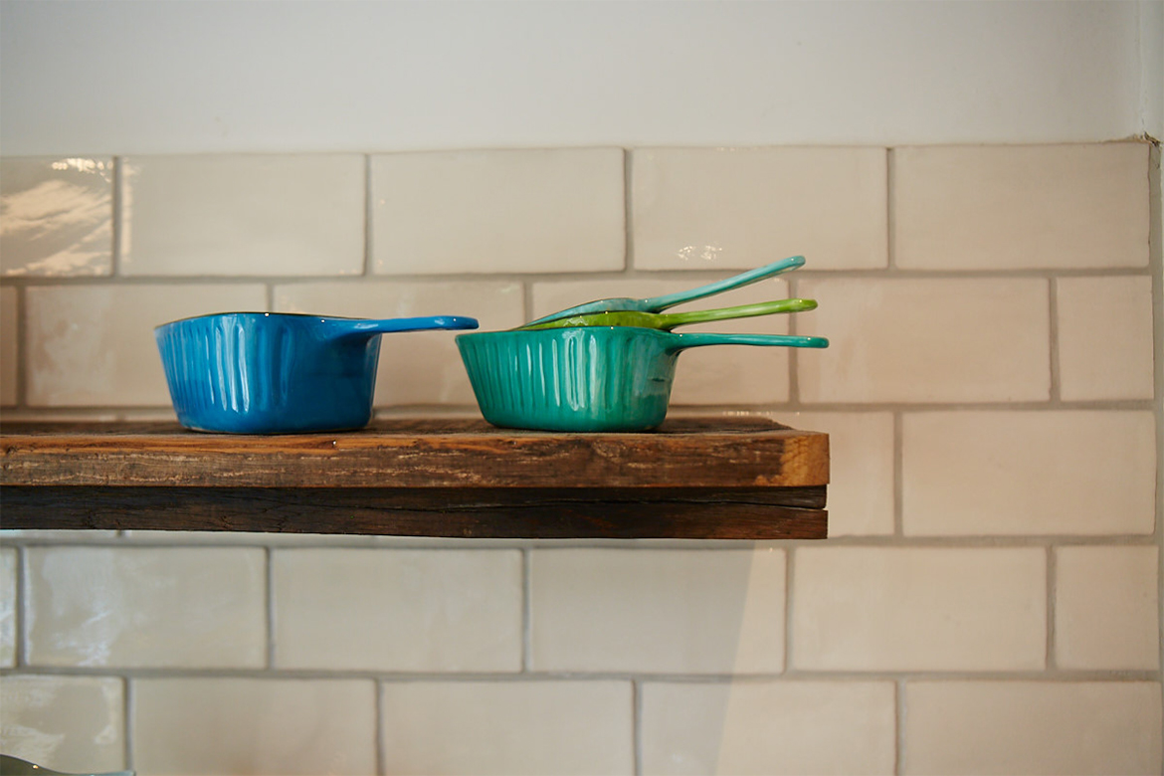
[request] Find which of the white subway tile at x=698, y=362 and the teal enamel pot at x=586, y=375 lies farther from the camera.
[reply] The white subway tile.
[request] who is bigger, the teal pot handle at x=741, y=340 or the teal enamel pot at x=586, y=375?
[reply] The teal enamel pot.
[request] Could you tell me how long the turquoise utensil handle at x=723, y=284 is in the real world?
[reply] Roughly 8.7 cm.
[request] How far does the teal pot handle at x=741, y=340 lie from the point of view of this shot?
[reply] Roughly 37.6 cm.
